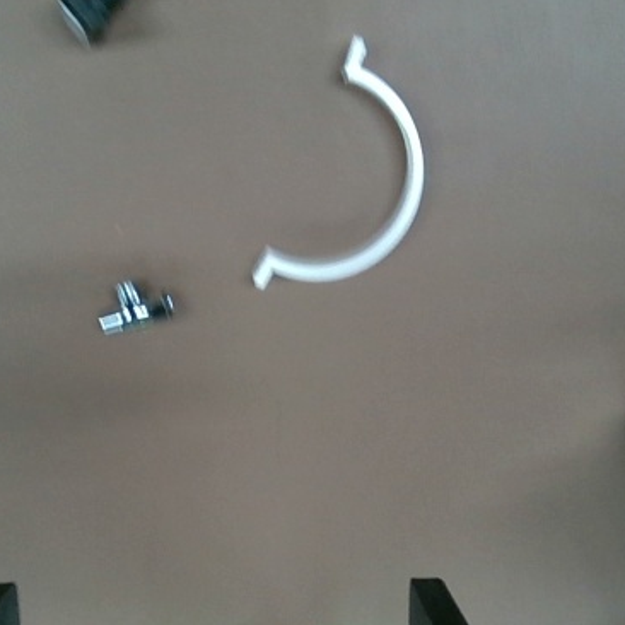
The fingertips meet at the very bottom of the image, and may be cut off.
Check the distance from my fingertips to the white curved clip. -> 38.5 centimetres.
